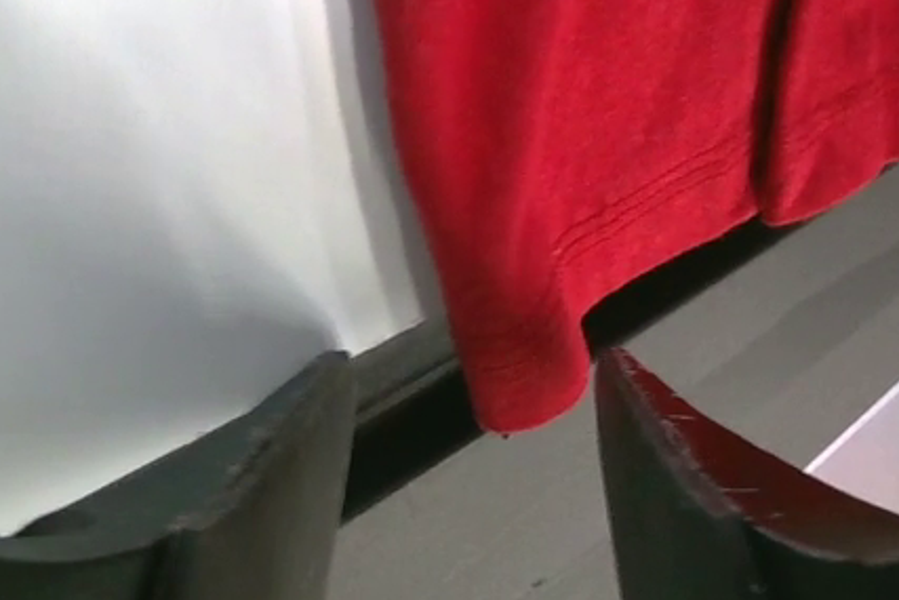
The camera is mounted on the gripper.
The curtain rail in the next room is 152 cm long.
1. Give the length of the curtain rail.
152 cm
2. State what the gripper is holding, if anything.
Nothing; its jaws are open.
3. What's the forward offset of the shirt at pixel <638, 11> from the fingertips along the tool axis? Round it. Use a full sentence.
Measured along the approach axis, the fingertips are short of the shirt at pixel <638, 11> by 6 centimeters.
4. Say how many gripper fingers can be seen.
Two gripper fingers can be seen.
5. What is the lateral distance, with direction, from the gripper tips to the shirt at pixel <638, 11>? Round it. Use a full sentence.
The sideways correction needed to align the end effector with the shirt at pixel <638, 11> is 3 centimeters to the right.
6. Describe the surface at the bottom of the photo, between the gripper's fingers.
It is a plain, flat grey surface.
